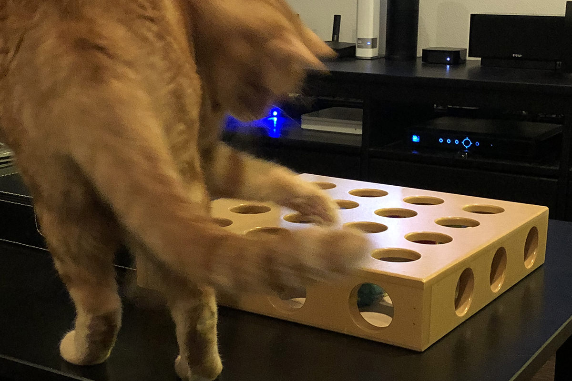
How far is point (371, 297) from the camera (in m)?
0.968
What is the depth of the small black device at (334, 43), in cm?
278.9
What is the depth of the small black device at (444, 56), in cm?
254.5
